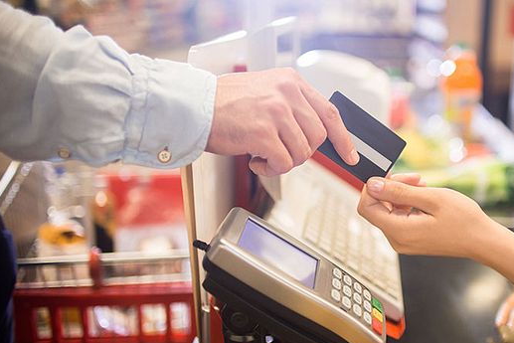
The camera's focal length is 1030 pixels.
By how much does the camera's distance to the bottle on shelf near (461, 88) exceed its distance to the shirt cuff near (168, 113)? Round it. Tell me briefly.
124 centimetres more distance.

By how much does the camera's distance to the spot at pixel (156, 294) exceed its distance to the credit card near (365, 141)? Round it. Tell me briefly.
24 centimetres more distance.

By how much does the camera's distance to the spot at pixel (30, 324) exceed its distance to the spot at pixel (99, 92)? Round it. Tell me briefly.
33 centimetres more distance.

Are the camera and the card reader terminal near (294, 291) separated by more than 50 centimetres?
Yes

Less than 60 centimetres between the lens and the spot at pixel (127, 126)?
No

